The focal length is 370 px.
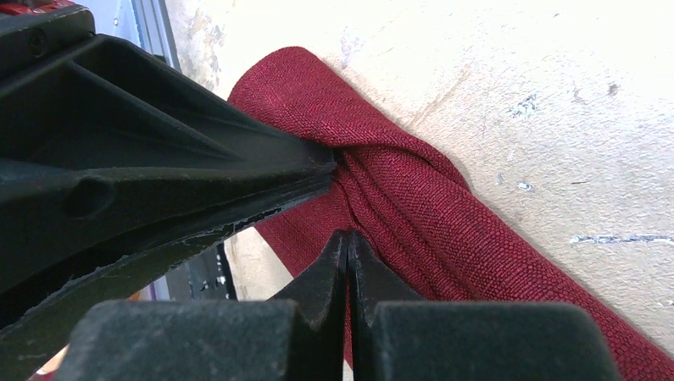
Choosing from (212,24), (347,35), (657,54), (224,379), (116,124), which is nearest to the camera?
(224,379)

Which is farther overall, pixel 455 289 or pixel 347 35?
pixel 347 35

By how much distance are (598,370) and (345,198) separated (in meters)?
0.12

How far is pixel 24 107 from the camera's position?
0.08 m

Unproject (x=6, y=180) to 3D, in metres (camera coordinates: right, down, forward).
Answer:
(-0.055, -0.002, 0.063)

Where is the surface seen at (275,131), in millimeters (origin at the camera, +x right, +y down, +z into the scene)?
(-21, -20, 129)

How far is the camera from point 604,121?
0.09 m

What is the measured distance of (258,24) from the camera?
0.23 m

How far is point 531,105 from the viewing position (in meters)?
0.10

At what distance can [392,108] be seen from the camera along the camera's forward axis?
0.14m

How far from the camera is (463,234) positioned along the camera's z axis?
4.17 inches

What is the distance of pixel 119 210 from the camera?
7.8cm

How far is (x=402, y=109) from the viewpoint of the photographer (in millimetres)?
140

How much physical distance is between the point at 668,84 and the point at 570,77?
0.02 metres

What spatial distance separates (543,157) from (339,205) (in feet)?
0.25

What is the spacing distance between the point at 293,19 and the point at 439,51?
100mm

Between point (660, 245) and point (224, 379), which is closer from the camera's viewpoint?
point (224, 379)

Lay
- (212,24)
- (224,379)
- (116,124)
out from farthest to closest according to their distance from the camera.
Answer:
(212,24) → (116,124) → (224,379)

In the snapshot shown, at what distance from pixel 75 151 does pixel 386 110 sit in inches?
4.03

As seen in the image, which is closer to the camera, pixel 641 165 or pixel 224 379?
pixel 224 379

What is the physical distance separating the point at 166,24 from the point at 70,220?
1.198ft

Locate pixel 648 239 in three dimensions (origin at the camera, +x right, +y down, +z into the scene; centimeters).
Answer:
(7.4, 1.1, 8.3)

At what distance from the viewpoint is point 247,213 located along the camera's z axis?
0.11 m
